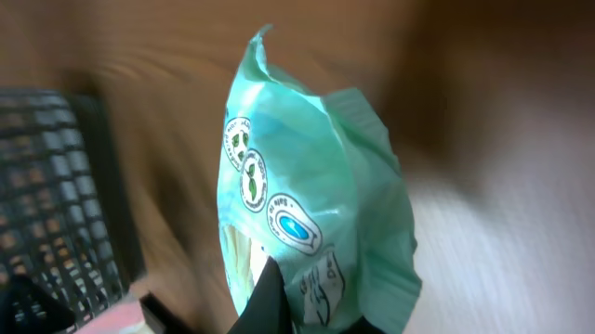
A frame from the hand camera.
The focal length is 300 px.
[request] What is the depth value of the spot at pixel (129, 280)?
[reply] Roughly 49.4 cm.
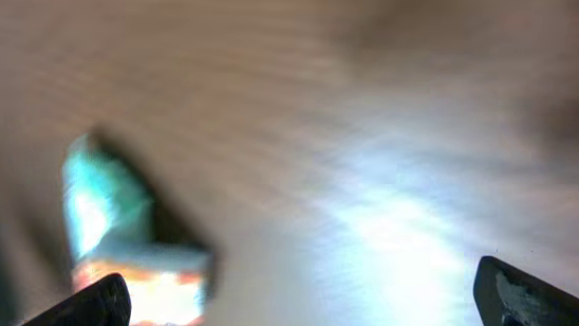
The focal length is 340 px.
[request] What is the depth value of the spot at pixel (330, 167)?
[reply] Roughly 15.9 cm.
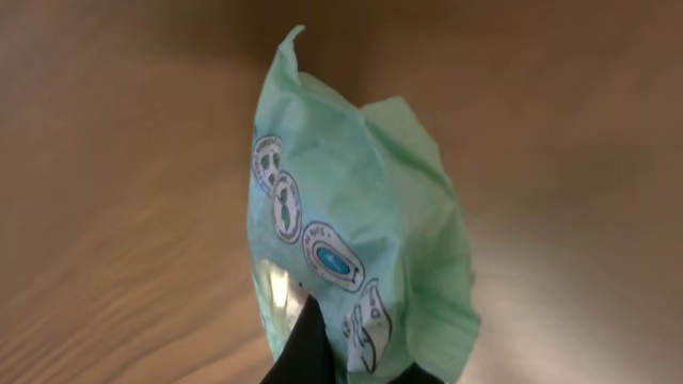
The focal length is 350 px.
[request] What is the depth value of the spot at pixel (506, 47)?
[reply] Roughly 16.4 cm.
